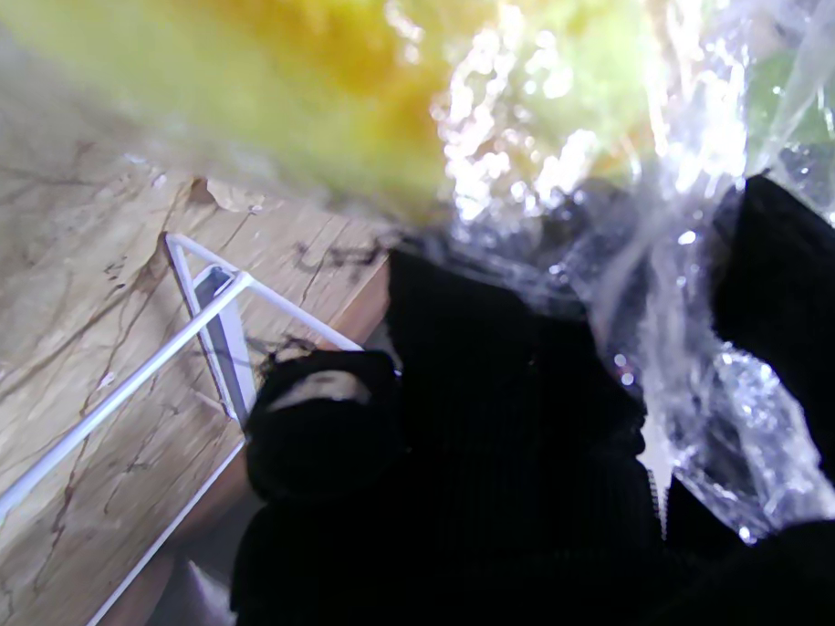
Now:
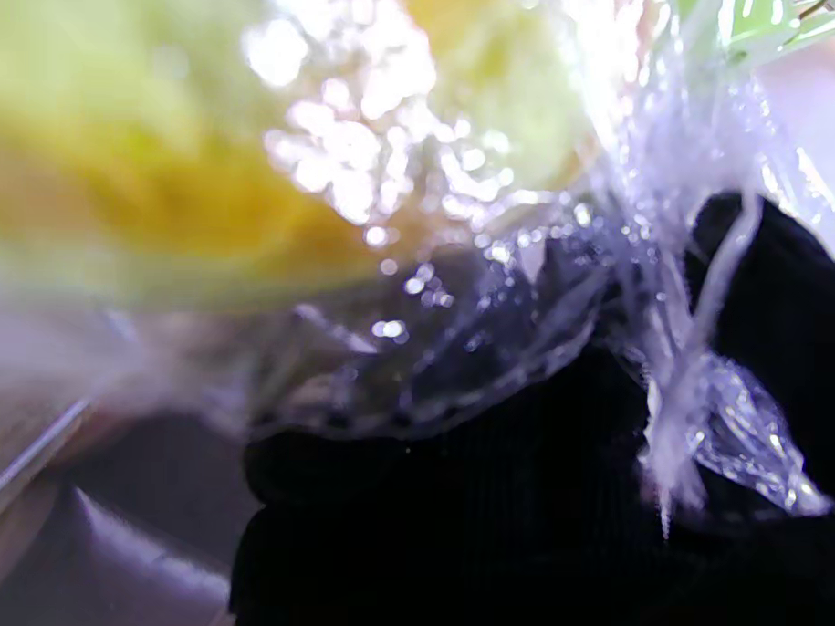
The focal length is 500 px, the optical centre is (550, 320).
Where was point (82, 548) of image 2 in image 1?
[196, 619]
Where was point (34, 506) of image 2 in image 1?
[152, 580]
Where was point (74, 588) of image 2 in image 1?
out of view
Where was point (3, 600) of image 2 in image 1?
out of view
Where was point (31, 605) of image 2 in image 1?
out of view
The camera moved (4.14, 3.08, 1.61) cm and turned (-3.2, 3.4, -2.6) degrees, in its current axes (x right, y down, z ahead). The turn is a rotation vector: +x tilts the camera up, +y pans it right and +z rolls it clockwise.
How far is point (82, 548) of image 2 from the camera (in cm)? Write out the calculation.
In image 1: (196, 619)
Lens distortion: too large to triangulate
Depth by eye ≈ 38.5 cm
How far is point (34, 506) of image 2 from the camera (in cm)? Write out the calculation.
In image 1: (152, 580)
Lens distortion: too large to triangulate
Depth by eye ≈ 37.9 cm
